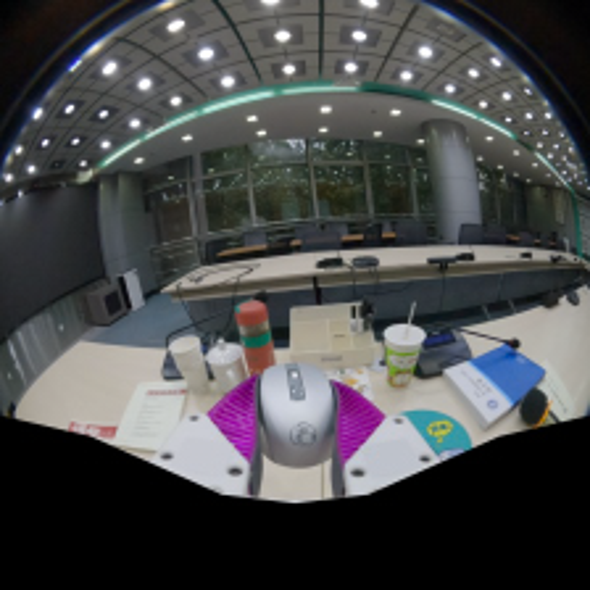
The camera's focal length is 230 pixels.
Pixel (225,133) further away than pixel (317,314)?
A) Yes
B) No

A

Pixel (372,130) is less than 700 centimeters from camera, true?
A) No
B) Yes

B

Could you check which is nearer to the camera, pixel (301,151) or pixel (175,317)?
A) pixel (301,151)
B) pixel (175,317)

B

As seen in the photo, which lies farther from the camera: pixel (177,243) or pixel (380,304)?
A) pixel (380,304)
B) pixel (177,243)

B

